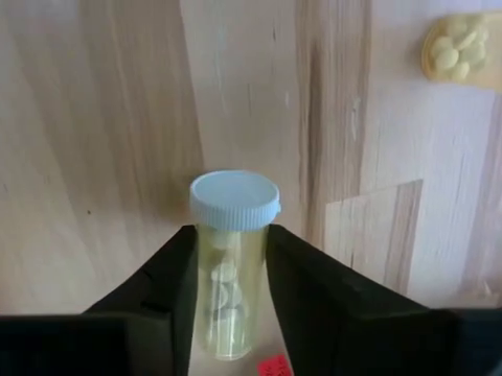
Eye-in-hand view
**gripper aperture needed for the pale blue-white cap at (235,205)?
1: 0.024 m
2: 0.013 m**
1

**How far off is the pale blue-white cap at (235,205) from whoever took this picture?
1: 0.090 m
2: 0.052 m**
1

